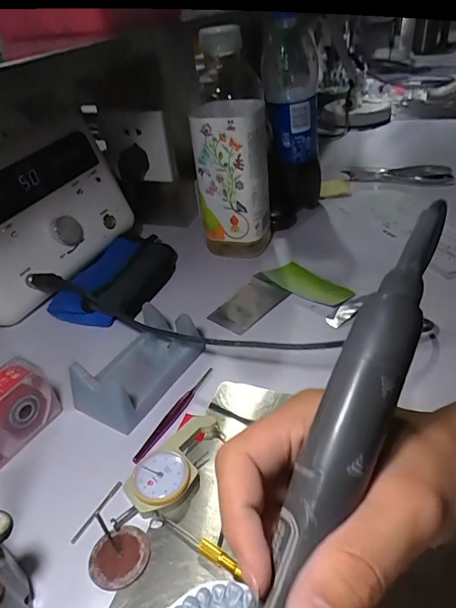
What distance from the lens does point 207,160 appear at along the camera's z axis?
0.46 metres

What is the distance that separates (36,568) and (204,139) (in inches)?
15.39

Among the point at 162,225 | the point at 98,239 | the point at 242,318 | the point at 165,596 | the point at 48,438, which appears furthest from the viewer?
the point at 162,225

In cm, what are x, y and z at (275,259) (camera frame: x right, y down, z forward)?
(5.6, -5.3, 51.4)

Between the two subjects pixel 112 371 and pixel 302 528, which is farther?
pixel 112 371

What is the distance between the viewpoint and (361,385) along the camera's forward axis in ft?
0.53

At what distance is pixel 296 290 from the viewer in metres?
0.44

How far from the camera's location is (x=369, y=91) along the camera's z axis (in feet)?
4.68

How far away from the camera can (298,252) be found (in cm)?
51.8

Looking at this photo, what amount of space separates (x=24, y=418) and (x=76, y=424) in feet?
0.13

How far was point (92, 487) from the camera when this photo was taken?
292mm

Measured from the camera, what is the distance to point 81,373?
329 mm

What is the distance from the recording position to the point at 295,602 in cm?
13.5

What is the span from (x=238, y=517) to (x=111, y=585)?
5.23 inches

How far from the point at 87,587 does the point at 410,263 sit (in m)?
0.24

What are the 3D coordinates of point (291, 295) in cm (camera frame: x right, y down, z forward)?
(6.5, -0.9, 44.1)

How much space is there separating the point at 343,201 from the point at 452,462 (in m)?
0.53

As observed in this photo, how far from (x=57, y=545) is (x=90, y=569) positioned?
2.8cm

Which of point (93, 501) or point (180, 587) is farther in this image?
point (93, 501)

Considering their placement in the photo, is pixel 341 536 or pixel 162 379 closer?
pixel 341 536

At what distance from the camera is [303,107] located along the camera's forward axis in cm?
55.6

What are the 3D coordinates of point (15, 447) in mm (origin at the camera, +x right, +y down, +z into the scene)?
(-159, 107, 324)

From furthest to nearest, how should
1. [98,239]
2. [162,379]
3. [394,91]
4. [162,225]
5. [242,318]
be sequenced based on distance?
[394,91], [162,225], [98,239], [242,318], [162,379]
